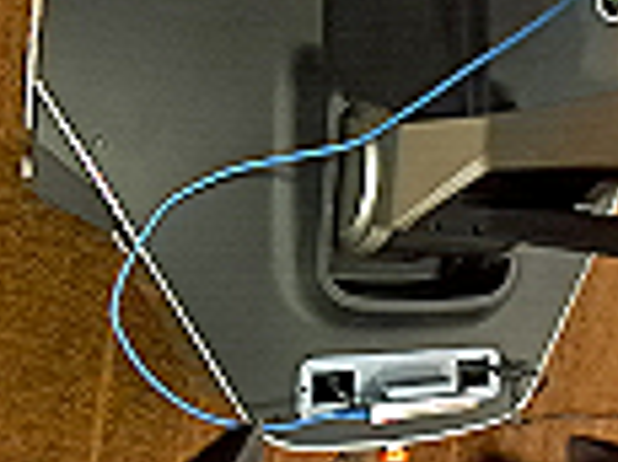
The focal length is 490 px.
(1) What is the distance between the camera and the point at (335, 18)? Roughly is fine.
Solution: The camera is 47 centimetres from the point at (335, 18).
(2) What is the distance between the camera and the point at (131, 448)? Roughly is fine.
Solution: The camera is 72 centimetres from the point at (131, 448).
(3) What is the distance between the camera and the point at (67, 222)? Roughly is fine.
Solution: The camera is 66 centimetres from the point at (67, 222).
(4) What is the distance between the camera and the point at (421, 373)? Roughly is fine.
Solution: The camera is 48 centimetres from the point at (421, 373).
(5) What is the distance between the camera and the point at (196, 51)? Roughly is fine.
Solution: The camera is 41 centimetres from the point at (196, 51).
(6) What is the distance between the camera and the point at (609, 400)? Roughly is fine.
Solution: The camera is 109 centimetres from the point at (609, 400).
